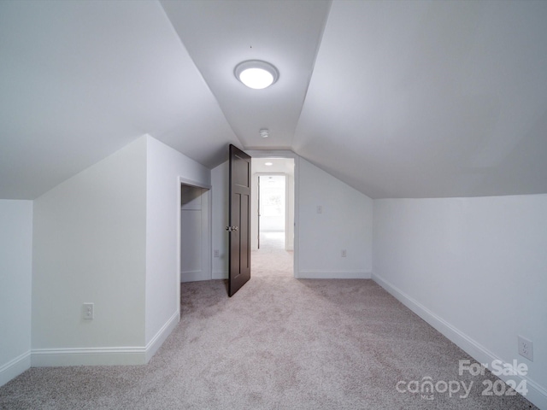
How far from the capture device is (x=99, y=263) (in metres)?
1.90

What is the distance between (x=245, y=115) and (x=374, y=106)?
1306mm

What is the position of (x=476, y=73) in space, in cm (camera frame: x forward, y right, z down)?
(102, 84, -54)

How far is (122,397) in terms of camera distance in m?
1.56

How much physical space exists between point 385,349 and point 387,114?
72.9 inches

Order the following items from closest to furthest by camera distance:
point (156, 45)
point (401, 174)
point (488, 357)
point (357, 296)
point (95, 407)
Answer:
point (156, 45) → point (95, 407) → point (488, 357) → point (401, 174) → point (357, 296)

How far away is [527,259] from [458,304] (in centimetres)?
77

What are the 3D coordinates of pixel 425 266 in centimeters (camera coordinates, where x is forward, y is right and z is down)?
(262, 161, 65)

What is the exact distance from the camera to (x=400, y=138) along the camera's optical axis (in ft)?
5.86

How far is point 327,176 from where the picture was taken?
408 centimetres

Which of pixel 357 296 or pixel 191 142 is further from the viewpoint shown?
pixel 357 296

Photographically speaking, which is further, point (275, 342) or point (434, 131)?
point (275, 342)

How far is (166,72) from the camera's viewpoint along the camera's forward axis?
1460 mm

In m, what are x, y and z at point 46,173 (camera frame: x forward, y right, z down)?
(1.68, -1.54, -0.21)

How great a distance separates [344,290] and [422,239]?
4.31ft

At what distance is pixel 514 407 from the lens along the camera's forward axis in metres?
1.46

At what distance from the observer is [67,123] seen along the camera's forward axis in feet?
4.58

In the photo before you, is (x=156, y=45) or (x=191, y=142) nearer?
(x=156, y=45)

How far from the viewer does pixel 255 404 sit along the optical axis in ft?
4.92

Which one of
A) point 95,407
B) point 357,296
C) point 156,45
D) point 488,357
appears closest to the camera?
point 156,45

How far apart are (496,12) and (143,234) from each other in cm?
223

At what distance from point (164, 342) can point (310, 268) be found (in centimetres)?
248

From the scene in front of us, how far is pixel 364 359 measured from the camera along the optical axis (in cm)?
193
